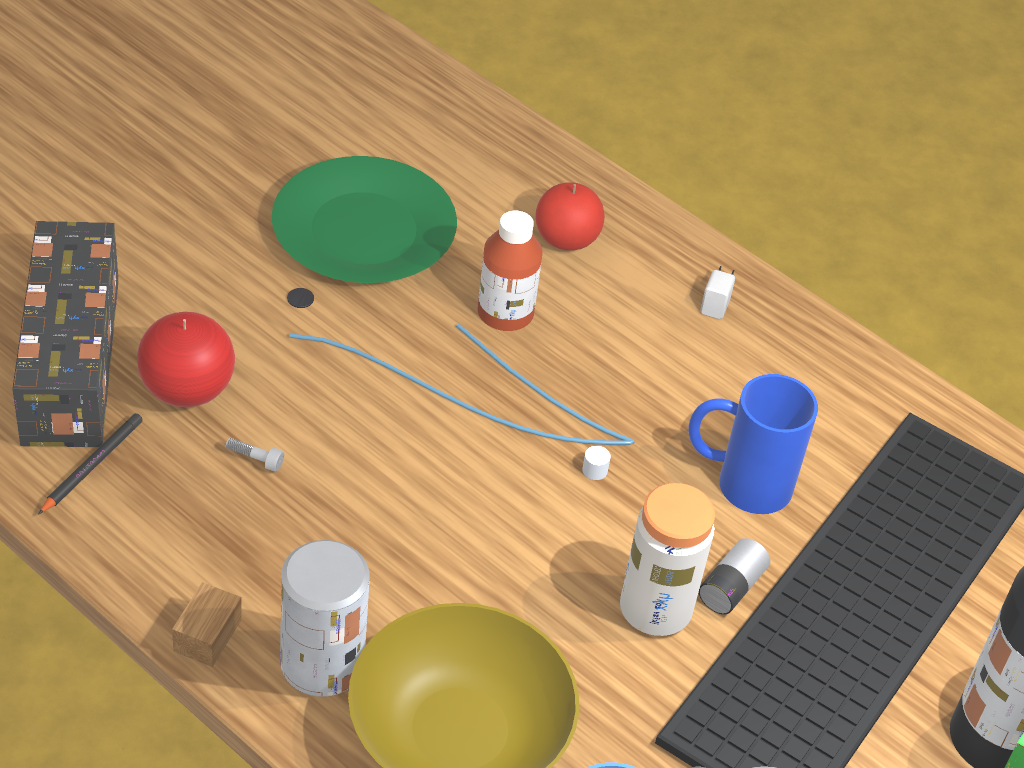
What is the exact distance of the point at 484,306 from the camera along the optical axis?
6.087 ft

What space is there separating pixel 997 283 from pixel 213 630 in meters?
1.62

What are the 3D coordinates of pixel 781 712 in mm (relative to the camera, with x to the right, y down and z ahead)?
(212, 258, 1588)

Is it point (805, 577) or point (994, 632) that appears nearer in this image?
point (994, 632)

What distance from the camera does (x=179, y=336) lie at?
1.72 metres

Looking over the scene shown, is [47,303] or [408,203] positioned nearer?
[47,303]

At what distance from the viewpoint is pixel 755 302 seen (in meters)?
1.92

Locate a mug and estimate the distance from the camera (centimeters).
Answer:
[760,448], 168.4 centimeters

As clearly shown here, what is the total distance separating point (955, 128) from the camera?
10.129ft

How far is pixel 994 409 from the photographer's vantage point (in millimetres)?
2696

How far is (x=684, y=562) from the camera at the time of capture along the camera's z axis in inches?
61.77

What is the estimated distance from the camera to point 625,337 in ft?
6.14

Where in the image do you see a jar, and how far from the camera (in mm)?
(667, 559), 1566 mm

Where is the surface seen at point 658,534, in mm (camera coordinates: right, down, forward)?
(113, 116, 1555)

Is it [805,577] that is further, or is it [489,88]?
[489,88]

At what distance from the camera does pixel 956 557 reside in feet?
5.61

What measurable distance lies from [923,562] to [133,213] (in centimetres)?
80.5

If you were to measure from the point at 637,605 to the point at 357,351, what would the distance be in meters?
0.38

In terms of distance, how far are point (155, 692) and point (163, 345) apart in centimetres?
69.1
